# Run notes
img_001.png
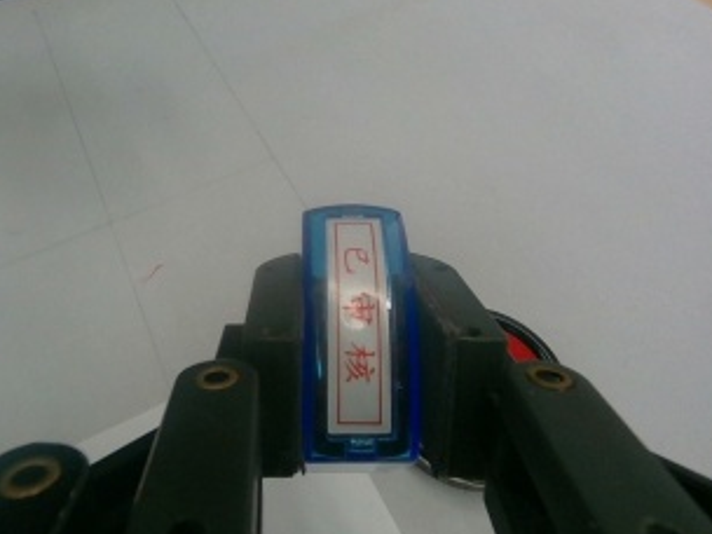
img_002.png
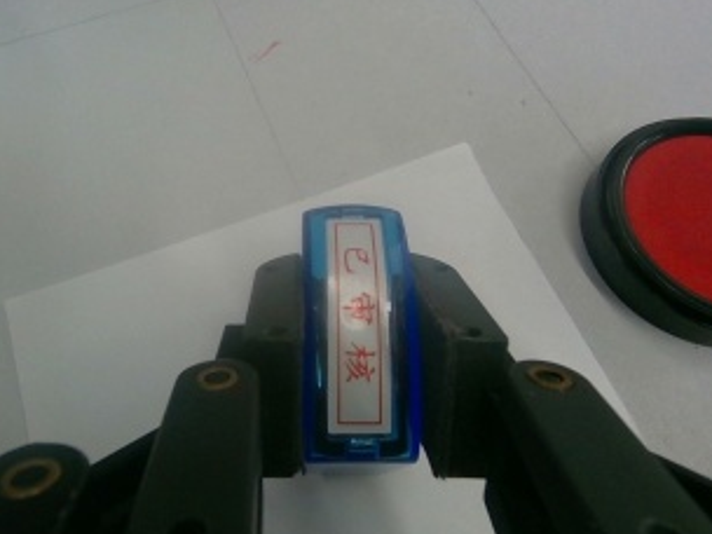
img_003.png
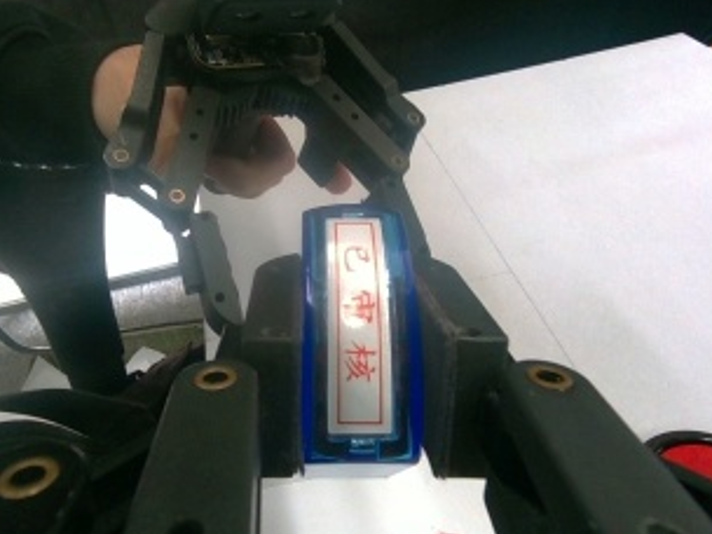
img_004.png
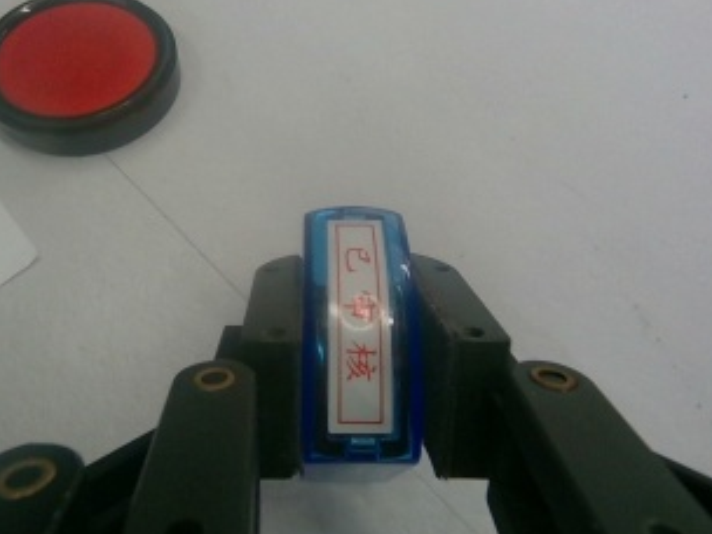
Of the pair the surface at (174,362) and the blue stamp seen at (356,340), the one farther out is the surface at (174,362).
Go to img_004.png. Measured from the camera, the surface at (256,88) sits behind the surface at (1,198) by 0.032 m.
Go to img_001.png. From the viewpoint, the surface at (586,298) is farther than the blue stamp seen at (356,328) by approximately 0.143 m.
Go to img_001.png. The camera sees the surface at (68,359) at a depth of 0.209 m.
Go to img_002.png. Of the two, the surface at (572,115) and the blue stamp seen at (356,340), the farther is the surface at (572,115).
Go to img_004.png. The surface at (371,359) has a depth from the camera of 0.087 m.
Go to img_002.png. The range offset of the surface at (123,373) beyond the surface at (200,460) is 0.079 m.
